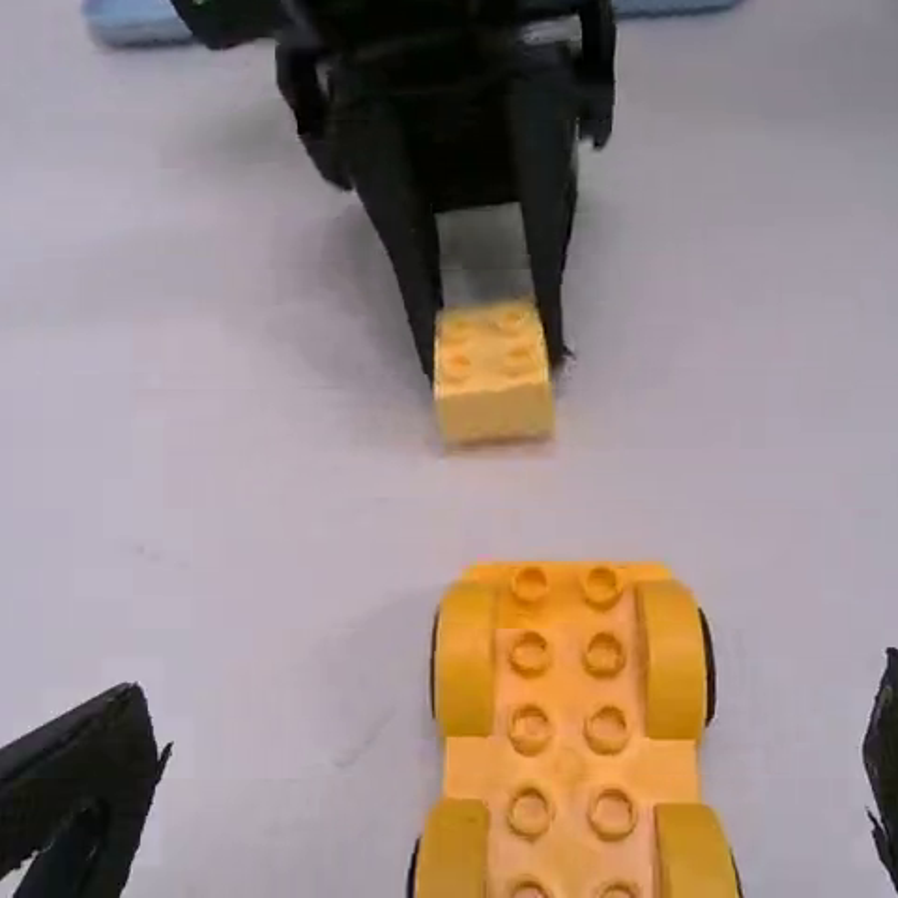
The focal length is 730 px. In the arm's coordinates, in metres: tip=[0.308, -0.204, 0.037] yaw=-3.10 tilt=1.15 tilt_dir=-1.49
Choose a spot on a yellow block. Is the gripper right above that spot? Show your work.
Yellow block: pixel (494, 393)
Spot straight below the gripper: (541, 821)
Offset right in the image ≈ -0.009 m
Offset up in the image ≈ 0.109 m
Image right, in the arm's axes = (cos(yaw), sin(yaw)) = (cos(-3.10), sin(-3.10)) = (-0.999, -0.042)
Image up, in the arm's axes = (-sin(yaw), cos(yaw)) = (0.042, -0.999)
Move = offset right · image right + offset up · image up = -0.009 · (-0.999, -0.042) + 0.109 · (0.042, -0.999) = (0.014, -0.109) m
New position = tip + move = (0.308, -0.204) + (0.014, -0.109) = (0.322, -0.313) m
Length of the move = √(0.014² + (-0.109)²) = 0.110 m
Lined up (within 0.02 m)? 0.110 ≥ 0.02, so no
